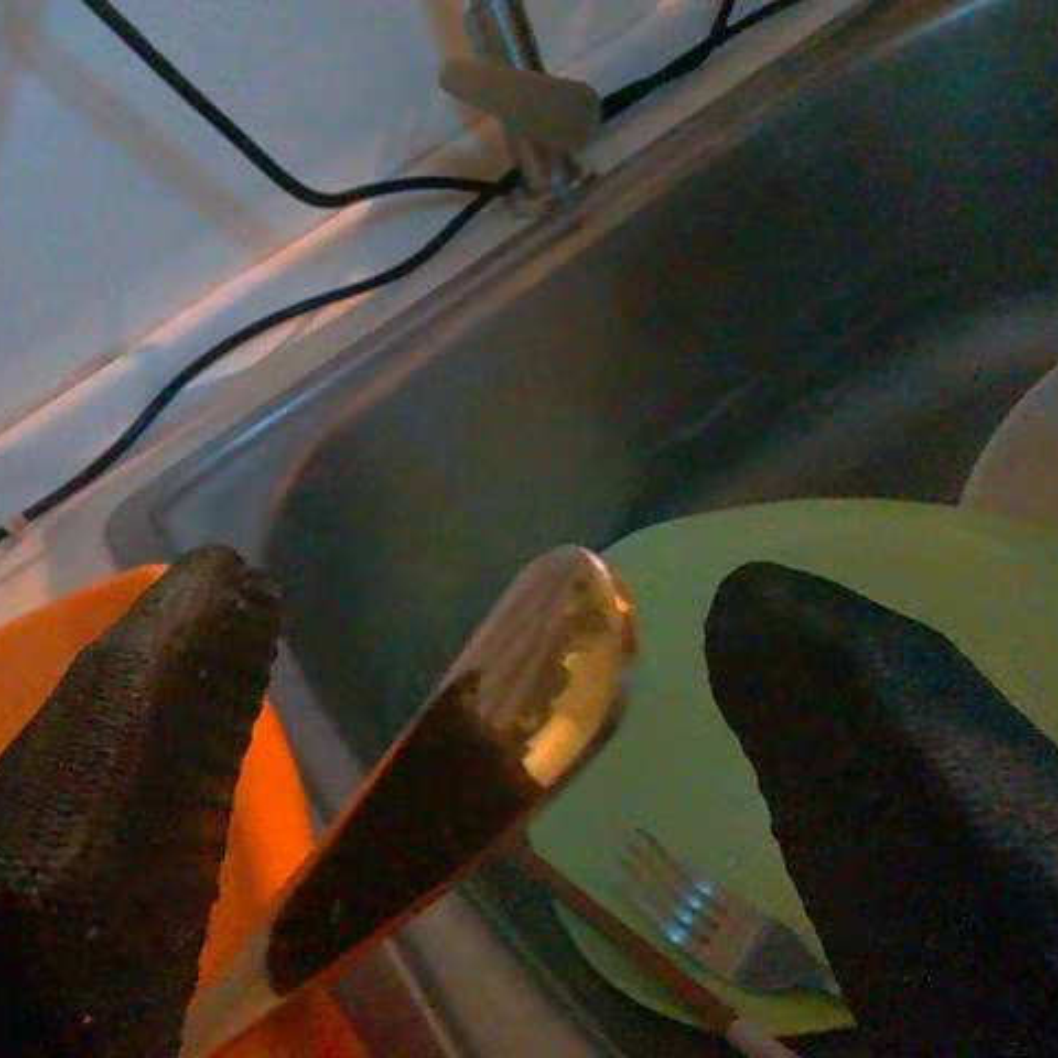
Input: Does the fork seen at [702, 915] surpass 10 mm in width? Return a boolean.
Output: True
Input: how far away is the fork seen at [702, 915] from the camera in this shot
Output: 31.7 cm
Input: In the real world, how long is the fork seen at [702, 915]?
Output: 7.6 cm
